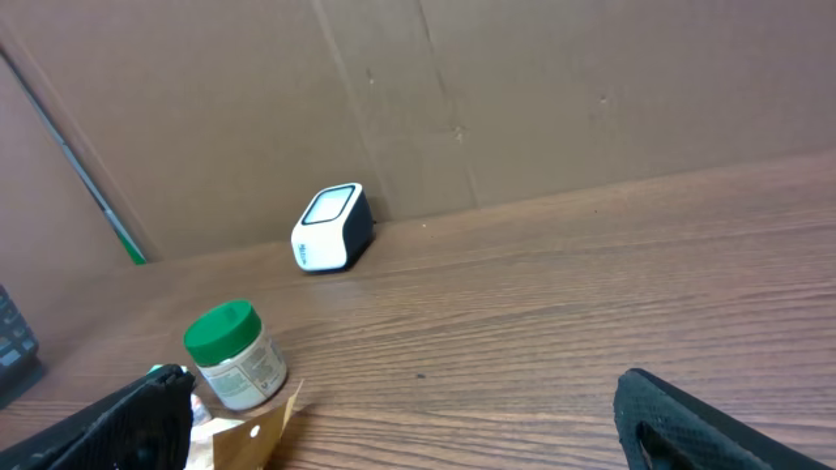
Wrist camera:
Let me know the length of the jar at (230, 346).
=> It measures roughly 10.0 centimetres.
